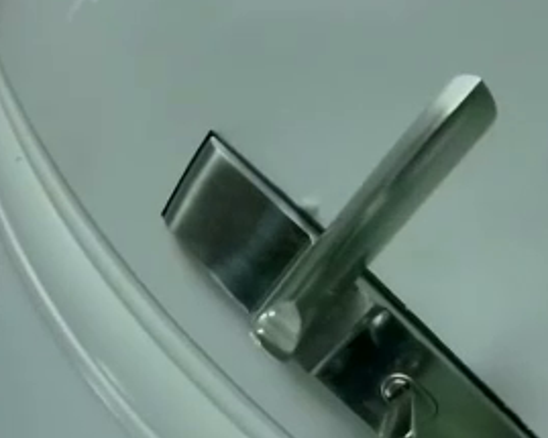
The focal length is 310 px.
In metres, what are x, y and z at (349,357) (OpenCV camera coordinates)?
(0.040, 0.076, 0.155)

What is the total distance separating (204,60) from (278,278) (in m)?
0.161

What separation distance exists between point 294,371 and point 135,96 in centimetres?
24.2

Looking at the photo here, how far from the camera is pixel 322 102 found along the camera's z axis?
0.182 m

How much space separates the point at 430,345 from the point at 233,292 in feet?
0.404

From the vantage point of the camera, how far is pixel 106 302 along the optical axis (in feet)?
0.859

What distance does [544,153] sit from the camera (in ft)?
0.406

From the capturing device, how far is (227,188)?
19.7cm

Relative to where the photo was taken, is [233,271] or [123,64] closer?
[233,271]

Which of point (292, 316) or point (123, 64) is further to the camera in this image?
point (123, 64)

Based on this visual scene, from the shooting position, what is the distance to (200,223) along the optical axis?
0.678 ft

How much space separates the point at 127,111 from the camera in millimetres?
259

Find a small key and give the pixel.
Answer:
[400,412]

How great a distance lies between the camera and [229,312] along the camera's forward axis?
207 mm

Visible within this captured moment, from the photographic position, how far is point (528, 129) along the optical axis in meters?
0.129

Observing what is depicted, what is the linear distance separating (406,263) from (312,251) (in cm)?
7.0

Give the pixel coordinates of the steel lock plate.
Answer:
[322,314]

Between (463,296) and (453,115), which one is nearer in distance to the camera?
(453,115)

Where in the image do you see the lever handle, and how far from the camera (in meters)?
(396, 214), 0.102 meters

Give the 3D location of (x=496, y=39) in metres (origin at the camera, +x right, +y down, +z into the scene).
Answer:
(0.110, -0.107, 0.139)
